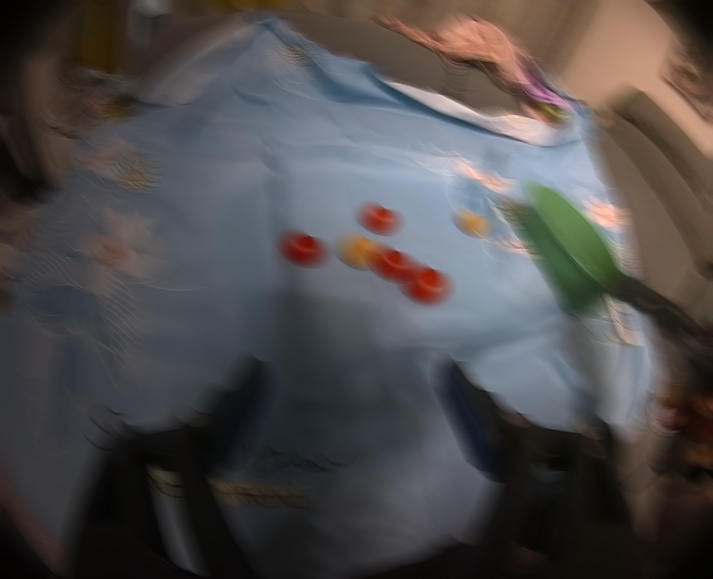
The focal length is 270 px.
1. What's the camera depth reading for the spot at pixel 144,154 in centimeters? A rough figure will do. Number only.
21
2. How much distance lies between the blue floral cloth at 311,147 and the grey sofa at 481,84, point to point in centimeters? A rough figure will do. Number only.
59
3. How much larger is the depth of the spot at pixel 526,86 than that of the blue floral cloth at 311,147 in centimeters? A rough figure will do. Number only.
20
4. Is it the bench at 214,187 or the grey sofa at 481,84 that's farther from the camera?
grey sofa
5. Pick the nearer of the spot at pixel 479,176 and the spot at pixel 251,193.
spot at pixel 251,193
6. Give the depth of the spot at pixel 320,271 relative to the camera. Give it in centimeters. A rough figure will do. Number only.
22
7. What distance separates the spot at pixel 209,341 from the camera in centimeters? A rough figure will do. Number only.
16
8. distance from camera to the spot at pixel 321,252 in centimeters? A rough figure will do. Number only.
22
